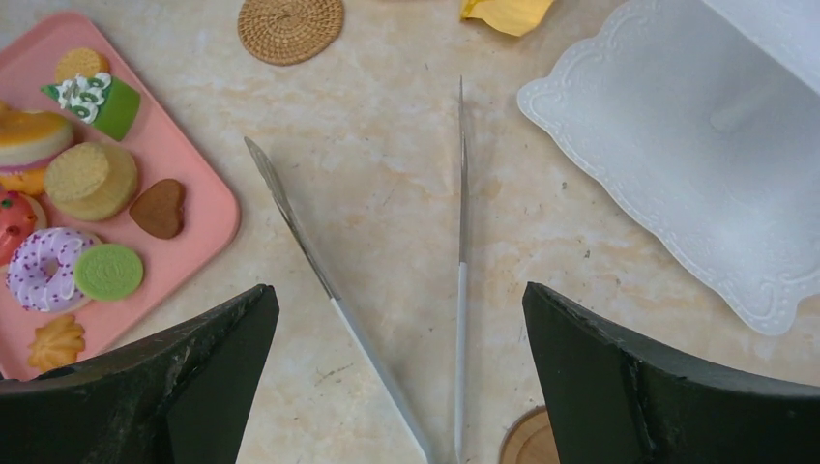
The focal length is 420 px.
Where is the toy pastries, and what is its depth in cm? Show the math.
Location: (43, 266)
Endpoints: (42, 311), (56, 227)
Span in the image = √((56 − 42)² + (311 − 227)²) = 85 px
Real span ≈ 6.4 cm
Depth = focal length × real span ÷ span in the image = 420 × 6.4 ÷ 85 = 31.6 cm
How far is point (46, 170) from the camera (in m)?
0.33
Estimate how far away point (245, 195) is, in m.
0.35
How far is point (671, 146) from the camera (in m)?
0.33
